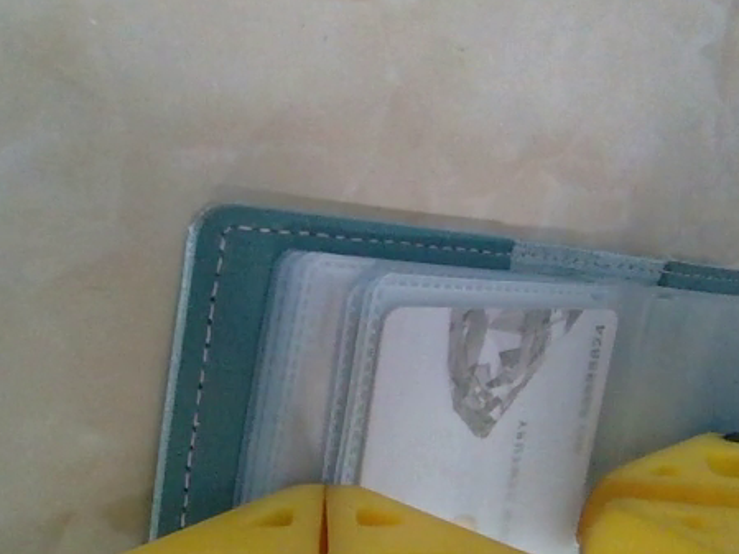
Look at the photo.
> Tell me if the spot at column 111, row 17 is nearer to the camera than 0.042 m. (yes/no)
No.
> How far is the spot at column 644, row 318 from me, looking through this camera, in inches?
The spot at column 644, row 318 sits about 5.2 in away.
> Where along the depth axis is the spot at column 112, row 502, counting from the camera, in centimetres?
Around 8.4 cm.
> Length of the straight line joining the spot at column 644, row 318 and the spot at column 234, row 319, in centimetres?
roughly 8.6 cm
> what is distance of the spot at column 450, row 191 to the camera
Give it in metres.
It's 0.106 m away.
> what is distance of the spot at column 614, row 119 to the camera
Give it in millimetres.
That's 127 mm.
